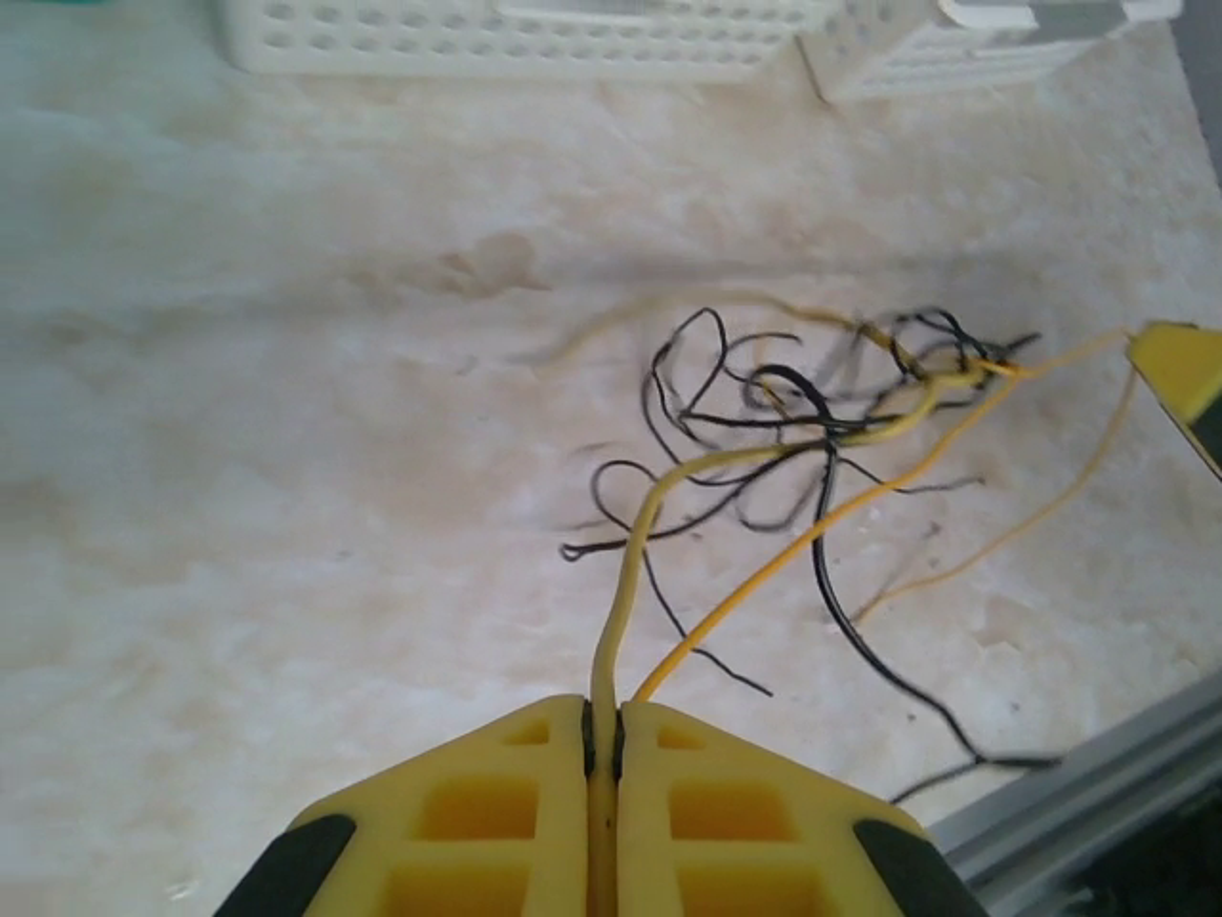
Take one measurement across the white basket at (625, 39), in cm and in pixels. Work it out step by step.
Real span ~ 23.0 cm
Edge pixels: (228, 41), (785, 41)
Span in the image = 785 - 228 = 557 px
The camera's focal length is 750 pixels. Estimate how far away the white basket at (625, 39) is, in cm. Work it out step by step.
Depth = focal length * real span / span in the image = 750 * 23.0 / 557 = 31.0 cm
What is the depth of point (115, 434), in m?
0.235
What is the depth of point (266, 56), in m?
0.262
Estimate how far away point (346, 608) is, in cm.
25.5
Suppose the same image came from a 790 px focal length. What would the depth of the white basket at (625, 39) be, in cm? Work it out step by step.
Depth = focal length * real span / span in the image = 790 * 23.0 / 557 = 32.6 cm
